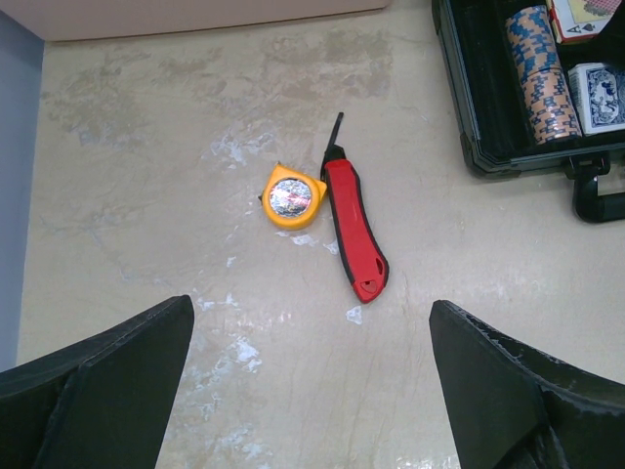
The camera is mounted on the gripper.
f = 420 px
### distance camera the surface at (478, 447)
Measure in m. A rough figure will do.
0.10 meters.

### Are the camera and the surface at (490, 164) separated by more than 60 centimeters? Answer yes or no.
No

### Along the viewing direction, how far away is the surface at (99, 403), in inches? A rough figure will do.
Depth: 4 inches.

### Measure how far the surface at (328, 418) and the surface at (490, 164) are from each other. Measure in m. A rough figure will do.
Just about 0.28 meters.

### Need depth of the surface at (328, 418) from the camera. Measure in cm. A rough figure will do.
Maybe 39 centimeters.

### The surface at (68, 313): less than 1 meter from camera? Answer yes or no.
Yes

